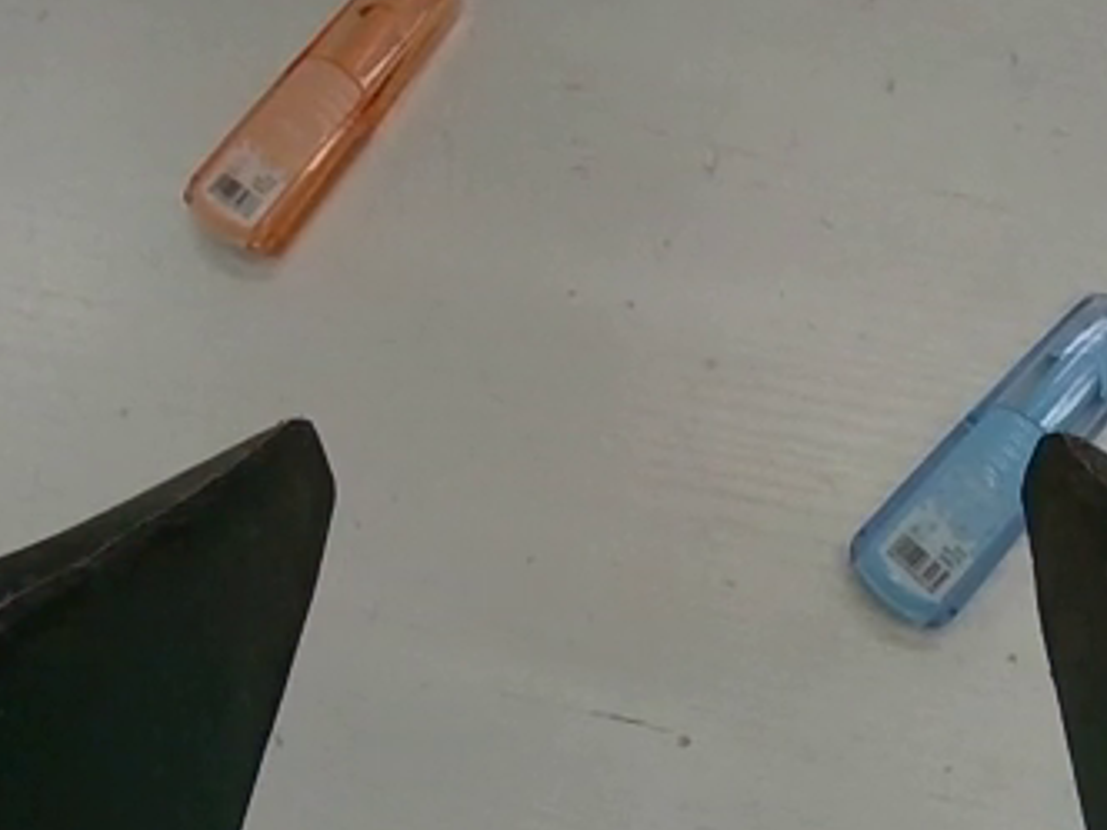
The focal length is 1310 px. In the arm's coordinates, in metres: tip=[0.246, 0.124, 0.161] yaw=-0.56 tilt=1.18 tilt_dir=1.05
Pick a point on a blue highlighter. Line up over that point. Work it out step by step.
Blue highlighter: at (945, 531)
Going straight down, the gripper lands at: (760, 584)
Offset right in the image ≈ 0.039 m
Offset up in the image ≈ 0.009 m
Image right, in the arm's axes = (cos(yaw), sin(yaw)) = (cos(-0.56), sin(-0.56)) = (0.847, -0.531)
Image up, in the arm's axes = (-sin(yaw), cos(yaw)) = (0.531, 0.847)
Move = offset right * image right + offset up * image up = 0.039 * (0.847, -0.531) + 0.009 * (0.531, 0.847) = (0.038, -0.013) m
Target = tip + move = (0.246, 0.124) + (0.038, -0.013) = (0.284, 0.111) m
Length of the move = sqrt(0.038^2 + (-0.013)^2) = 0.040 m
Lined up already (within 0.02 m)? 0.040 >= 0.02, so no
